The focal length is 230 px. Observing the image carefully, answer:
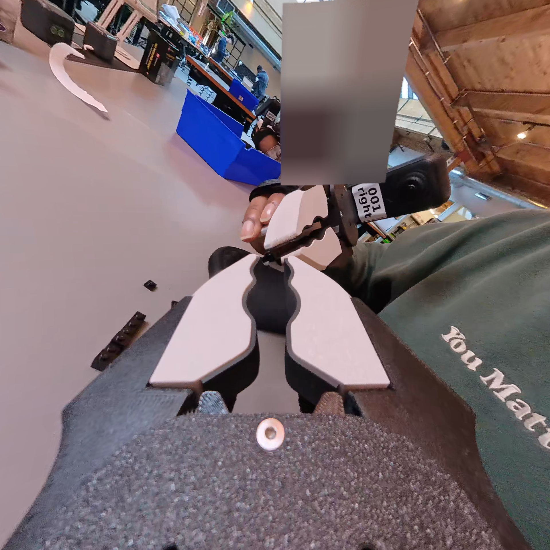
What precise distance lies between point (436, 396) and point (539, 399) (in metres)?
0.19

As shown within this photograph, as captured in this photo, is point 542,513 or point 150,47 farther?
point 150,47

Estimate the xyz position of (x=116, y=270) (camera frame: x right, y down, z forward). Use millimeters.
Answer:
(-140, -4, 205)

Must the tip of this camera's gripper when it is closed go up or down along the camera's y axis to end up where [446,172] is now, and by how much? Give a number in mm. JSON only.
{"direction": "up", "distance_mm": 73}

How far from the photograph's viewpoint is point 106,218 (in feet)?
0.78

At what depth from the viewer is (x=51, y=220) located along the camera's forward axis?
0.648 feet

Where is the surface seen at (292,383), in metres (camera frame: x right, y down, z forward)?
(0.006, 0.035, 0.075)

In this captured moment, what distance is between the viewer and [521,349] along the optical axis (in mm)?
185

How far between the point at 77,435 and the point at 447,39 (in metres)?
5.83

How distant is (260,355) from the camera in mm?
247

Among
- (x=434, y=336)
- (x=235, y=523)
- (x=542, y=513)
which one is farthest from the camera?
(x=434, y=336)

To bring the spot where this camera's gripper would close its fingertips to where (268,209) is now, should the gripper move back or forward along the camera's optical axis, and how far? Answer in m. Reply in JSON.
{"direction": "forward", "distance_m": 0.040}

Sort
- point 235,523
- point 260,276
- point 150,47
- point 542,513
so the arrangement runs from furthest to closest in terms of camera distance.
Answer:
point 150,47 → point 260,276 → point 542,513 → point 235,523

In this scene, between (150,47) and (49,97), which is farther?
(150,47)

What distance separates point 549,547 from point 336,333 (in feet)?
0.64

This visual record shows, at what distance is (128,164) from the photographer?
335 mm

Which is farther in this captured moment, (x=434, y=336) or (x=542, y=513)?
(x=434, y=336)

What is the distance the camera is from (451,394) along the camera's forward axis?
0.06 meters

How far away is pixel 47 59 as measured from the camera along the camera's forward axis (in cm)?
39.8

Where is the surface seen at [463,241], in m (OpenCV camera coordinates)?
(0.238, -0.043, 0.292)

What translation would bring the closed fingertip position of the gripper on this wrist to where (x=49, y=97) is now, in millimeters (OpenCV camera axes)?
(-312, -238, 178)

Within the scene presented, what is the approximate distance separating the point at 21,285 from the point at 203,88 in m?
2.87

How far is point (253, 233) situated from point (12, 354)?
160 mm

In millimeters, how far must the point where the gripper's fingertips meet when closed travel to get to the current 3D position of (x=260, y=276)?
171

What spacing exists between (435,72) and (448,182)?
6.00 m

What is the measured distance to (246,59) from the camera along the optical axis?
4.67 metres

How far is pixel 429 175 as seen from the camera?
18.7 centimetres
